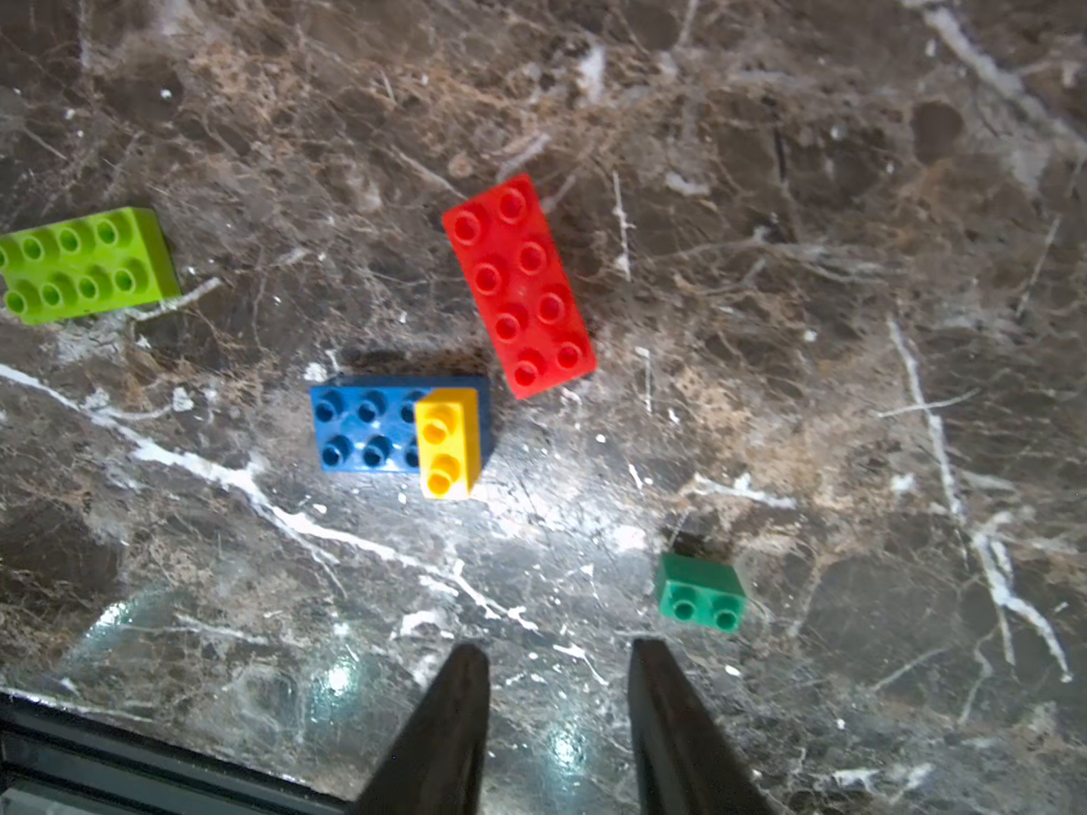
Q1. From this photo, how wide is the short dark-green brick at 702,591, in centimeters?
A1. 3.5 cm

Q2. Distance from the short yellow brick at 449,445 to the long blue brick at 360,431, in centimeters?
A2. roughly 4.5 cm

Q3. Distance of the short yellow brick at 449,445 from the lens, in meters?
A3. It's about 0.150 m away.

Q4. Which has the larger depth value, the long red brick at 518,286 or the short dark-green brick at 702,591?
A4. The farther one is the short dark-green brick.

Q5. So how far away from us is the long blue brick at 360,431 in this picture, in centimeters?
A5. About 17.3 cm.

